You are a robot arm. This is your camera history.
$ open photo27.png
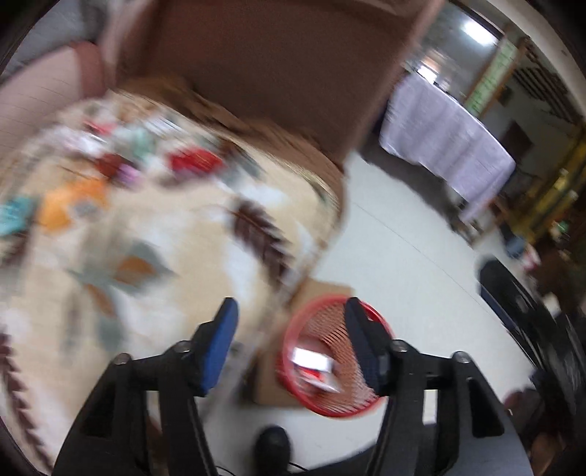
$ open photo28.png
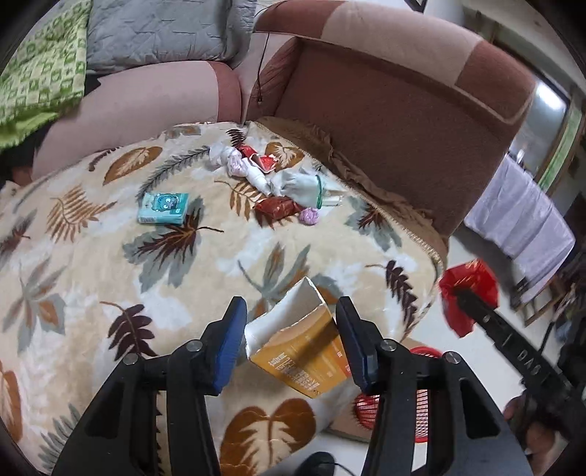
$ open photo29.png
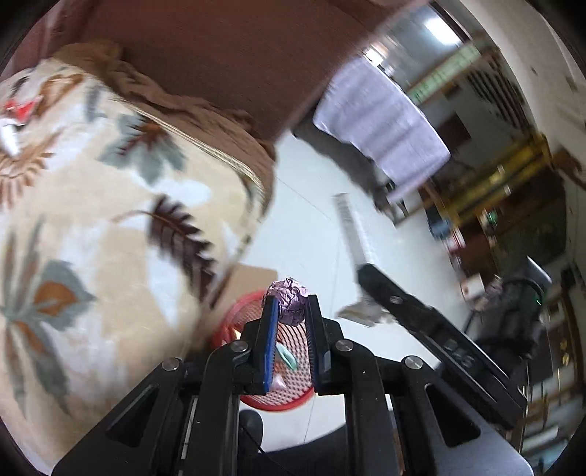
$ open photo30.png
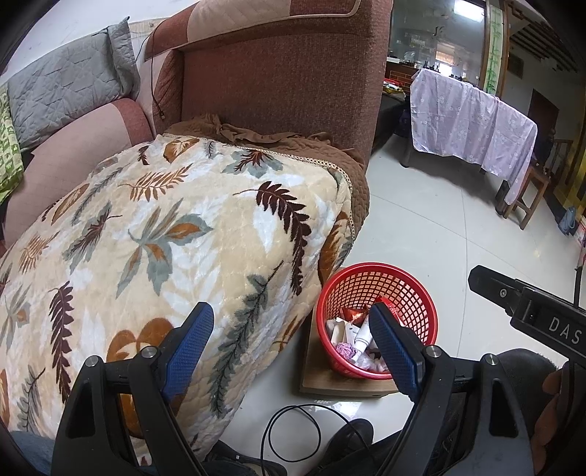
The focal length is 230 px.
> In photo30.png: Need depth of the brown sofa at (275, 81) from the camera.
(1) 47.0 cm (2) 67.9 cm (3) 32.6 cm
(1)
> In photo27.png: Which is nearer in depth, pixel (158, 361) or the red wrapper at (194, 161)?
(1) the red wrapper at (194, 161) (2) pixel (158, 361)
(2)
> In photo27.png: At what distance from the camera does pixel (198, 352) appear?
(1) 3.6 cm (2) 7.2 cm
(2)
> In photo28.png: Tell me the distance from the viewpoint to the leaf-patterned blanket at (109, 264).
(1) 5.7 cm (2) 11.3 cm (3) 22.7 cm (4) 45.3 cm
(3)
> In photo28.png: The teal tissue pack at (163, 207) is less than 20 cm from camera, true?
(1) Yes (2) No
(2)
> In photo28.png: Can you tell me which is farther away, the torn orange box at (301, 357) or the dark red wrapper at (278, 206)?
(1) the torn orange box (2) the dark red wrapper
(2)
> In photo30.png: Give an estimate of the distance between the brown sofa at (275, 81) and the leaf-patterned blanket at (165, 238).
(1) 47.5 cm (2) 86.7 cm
(1)
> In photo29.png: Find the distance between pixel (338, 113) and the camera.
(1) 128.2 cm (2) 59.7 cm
(1)
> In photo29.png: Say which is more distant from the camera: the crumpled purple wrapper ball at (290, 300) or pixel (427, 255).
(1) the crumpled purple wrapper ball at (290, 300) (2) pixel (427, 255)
(2)
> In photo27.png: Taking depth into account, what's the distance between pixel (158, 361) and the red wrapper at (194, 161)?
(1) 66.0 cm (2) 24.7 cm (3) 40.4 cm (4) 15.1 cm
(2)
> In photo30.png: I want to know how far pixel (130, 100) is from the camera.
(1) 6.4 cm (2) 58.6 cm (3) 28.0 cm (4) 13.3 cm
(2)
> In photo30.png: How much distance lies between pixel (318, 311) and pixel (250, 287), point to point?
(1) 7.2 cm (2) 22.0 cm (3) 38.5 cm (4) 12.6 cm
(4)
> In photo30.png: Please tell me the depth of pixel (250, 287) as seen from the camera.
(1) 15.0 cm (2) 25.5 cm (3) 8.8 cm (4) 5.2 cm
(2)
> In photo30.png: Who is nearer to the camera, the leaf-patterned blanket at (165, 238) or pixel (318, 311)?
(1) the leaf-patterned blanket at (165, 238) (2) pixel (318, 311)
(1)
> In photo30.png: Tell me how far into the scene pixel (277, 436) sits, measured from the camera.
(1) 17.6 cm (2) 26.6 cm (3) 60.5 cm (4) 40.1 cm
(4)
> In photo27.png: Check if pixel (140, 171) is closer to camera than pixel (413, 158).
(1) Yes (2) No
(1)
